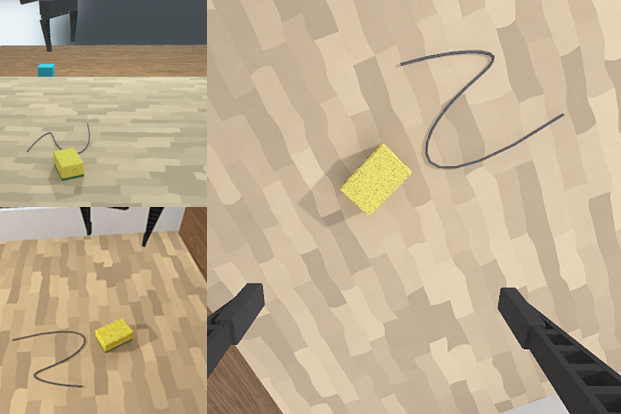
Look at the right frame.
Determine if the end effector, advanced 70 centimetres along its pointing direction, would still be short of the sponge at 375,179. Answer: No
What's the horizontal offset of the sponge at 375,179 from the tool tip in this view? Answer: Left by 0.5 inches
